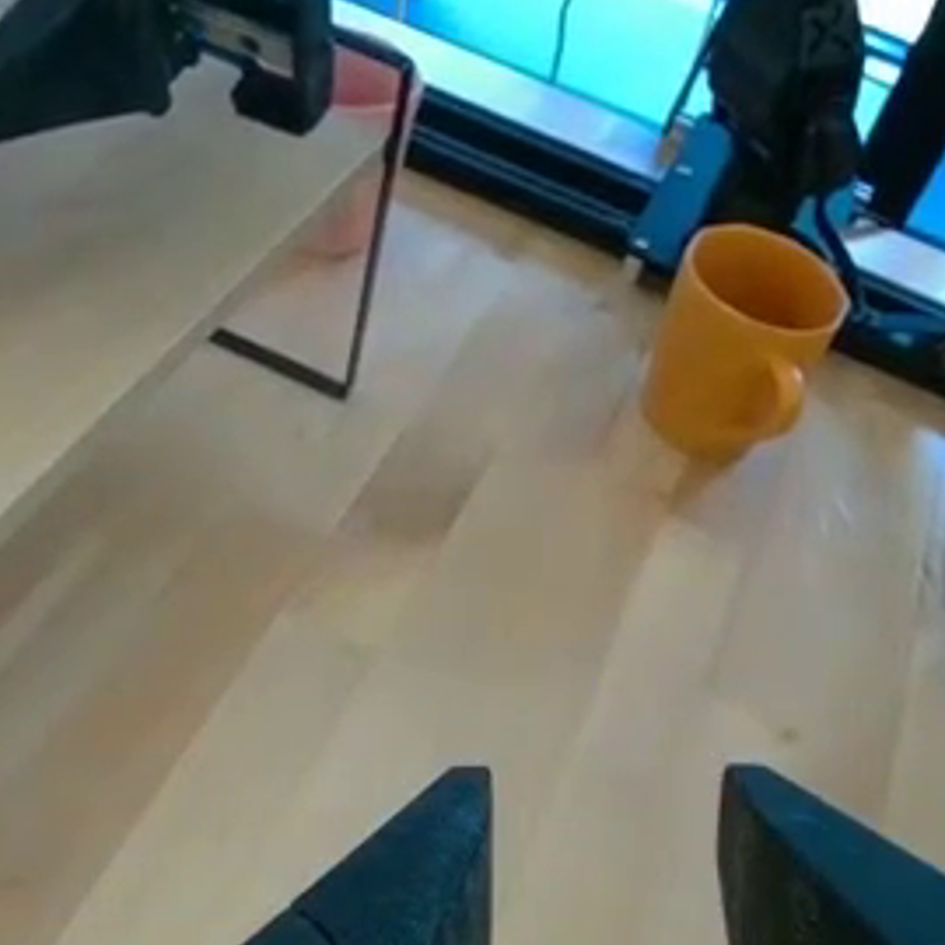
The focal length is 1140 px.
A vertical line starts at the photo's centre and slides sideways. To cross the bright orange mug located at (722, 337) before reaching a side edge, which way should it slide, right or left? right
After a quarter turn to the right, which edge would the bright orange mug be closer to, the bottom or top? bottom
